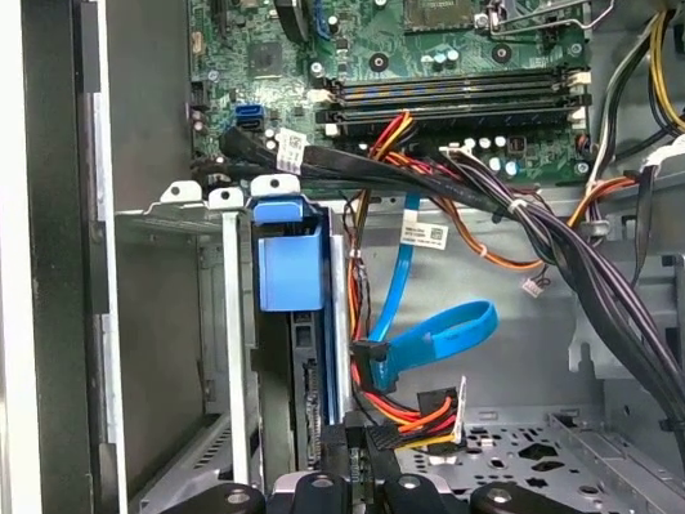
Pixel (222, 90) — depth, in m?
0.320
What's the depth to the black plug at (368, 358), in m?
0.231
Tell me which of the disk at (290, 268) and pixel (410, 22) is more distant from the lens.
pixel (410, 22)
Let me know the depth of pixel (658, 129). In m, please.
0.314
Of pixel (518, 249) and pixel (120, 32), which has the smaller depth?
pixel (120, 32)
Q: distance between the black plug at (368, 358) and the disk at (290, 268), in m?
0.073
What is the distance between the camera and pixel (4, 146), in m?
0.349
